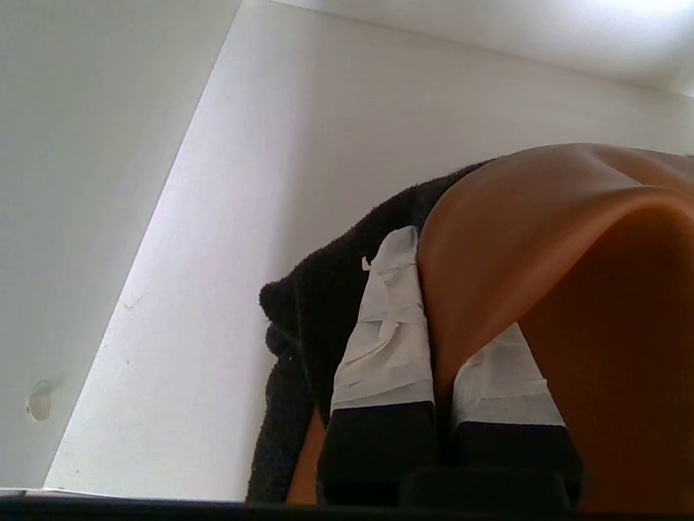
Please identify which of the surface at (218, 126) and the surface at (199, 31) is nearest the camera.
The surface at (199, 31)
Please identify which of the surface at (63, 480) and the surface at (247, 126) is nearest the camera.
The surface at (63, 480)
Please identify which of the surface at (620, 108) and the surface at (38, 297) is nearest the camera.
The surface at (38, 297)
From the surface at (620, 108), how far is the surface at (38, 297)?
About 51.0 centimetres
